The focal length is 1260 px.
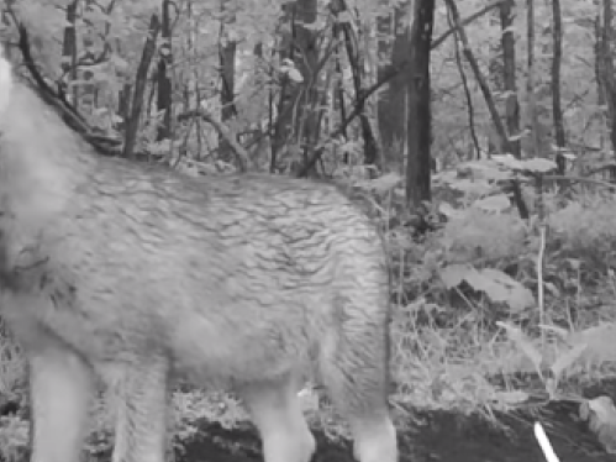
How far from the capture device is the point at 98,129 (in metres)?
2.44

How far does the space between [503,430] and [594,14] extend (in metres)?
1.89

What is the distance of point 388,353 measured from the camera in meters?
2.18

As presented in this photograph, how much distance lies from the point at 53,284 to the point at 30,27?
856 mm

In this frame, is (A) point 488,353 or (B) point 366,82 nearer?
(A) point 488,353

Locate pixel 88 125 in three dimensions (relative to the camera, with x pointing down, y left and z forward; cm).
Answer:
(-20, 41, 239)

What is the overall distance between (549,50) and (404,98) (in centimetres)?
84

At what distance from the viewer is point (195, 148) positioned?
290 cm

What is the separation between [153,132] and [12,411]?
2.61 feet

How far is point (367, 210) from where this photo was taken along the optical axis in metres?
2.43

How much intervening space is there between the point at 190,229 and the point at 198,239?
20 millimetres

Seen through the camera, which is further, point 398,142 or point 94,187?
point 398,142

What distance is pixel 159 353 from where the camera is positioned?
1938 mm

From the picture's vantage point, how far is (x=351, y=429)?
87.0 inches

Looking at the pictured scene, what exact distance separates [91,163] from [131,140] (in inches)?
22.4

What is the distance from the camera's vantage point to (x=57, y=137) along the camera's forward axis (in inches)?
78.4

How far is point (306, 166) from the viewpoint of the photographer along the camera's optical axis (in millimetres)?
3091

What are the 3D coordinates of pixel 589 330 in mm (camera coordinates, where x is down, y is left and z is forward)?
(240, -677, 2982)

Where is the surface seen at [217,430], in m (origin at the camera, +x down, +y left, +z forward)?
(0.37, 0.16, 2.36)

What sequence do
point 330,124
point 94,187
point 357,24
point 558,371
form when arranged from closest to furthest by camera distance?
point 94,187, point 558,371, point 330,124, point 357,24

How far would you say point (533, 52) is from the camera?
4.00 metres

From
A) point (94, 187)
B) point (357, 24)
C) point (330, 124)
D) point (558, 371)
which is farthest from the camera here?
point (357, 24)
